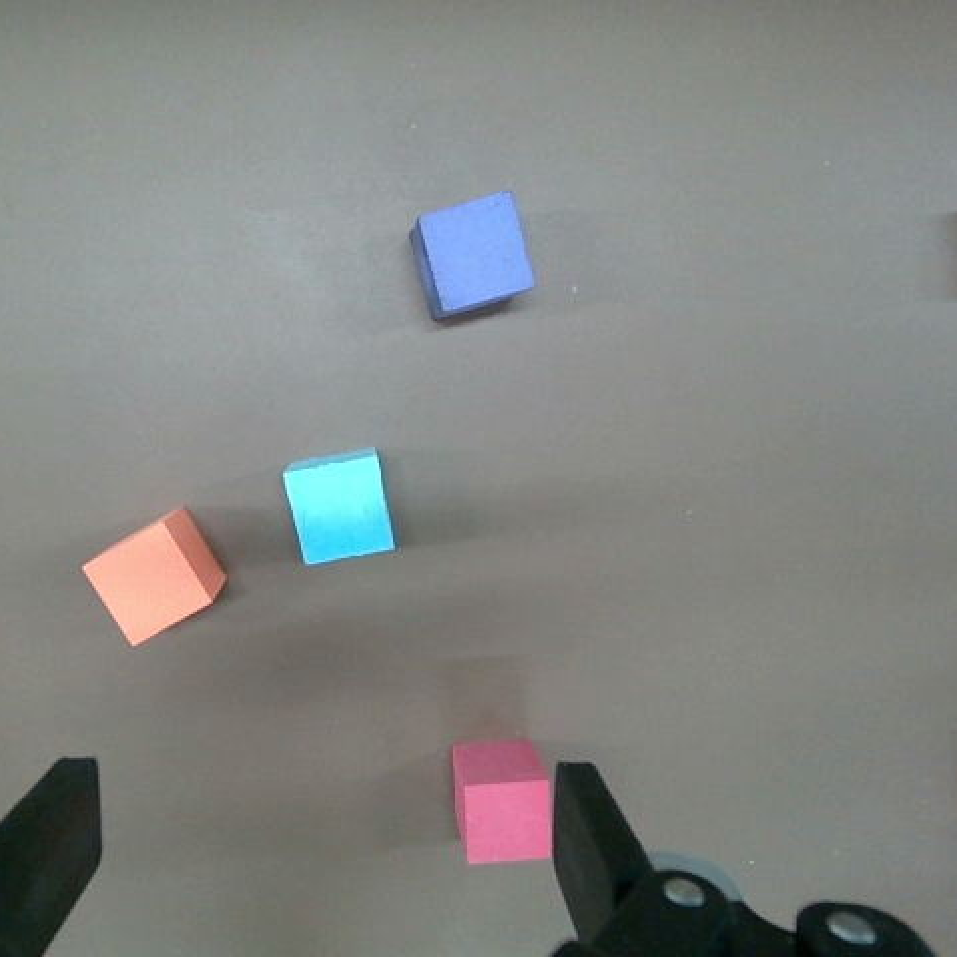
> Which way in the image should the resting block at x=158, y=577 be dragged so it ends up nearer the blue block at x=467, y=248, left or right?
Right
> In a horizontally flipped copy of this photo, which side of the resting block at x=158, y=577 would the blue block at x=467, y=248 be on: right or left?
Left
